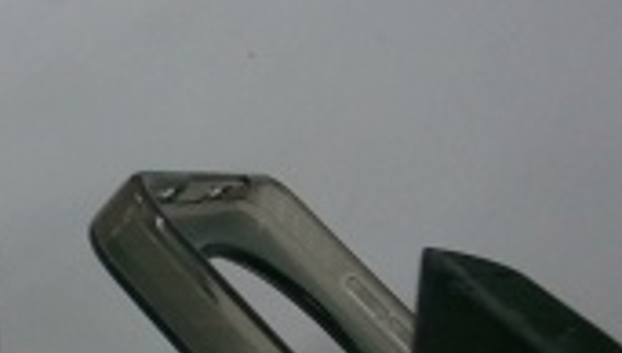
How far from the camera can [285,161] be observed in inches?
11.69

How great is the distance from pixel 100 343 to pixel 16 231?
4.8 centimetres

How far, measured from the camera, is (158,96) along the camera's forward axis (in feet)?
0.979

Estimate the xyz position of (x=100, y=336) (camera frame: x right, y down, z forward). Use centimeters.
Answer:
(-6.3, 4.8, 23.0)

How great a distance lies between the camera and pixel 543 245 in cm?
30.9

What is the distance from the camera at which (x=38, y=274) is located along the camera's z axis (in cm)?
23.6

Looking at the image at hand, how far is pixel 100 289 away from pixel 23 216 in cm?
3.6

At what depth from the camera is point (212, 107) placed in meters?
0.303

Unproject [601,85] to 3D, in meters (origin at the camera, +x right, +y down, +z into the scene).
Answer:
(0.120, -0.037, 0.375)

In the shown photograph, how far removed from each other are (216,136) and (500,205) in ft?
0.356

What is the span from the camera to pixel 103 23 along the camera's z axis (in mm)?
314

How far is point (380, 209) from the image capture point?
0.972 ft

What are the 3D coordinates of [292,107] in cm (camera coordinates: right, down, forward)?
(-0.8, -2.6, 31.5)

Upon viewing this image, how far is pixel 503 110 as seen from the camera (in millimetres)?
348

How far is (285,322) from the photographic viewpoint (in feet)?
0.833
